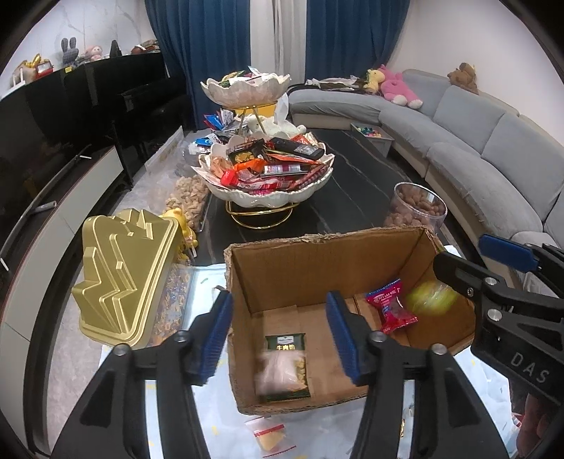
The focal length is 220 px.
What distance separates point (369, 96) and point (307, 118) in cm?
71.6

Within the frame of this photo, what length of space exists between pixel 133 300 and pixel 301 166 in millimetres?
341

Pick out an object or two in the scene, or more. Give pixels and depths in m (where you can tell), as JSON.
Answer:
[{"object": "pink plush toy", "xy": [400, 86], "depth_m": 1.512}, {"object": "low white TV cabinet", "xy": [71, 197]}, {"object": "glossy black upright piano", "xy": [105, 92]}, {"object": "brown teddy bear", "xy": [463, 76]}, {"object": "long curved grey fabric sofa", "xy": [494, 141]}]

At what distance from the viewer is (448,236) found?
95.3cm

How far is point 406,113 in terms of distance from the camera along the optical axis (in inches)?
51.77

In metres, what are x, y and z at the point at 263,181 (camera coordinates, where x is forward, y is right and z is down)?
(0.373, -0.029, -0.103)

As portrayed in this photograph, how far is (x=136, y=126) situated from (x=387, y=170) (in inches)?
69.08

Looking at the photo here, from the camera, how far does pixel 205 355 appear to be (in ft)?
0.21

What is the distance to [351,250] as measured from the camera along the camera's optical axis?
0.747 feet

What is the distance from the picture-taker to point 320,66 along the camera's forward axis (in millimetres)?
1806

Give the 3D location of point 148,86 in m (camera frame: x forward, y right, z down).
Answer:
(1.136, -1.020, -1.191)

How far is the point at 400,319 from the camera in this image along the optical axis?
25.2 cm

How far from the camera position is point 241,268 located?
222 millimetres

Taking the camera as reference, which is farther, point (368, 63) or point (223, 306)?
point (368, 63)

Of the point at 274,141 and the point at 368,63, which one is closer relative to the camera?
the point at 274,141

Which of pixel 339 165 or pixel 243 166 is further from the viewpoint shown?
pixel 339 165

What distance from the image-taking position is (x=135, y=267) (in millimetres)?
218

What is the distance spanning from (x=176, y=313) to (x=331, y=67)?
2.64 m
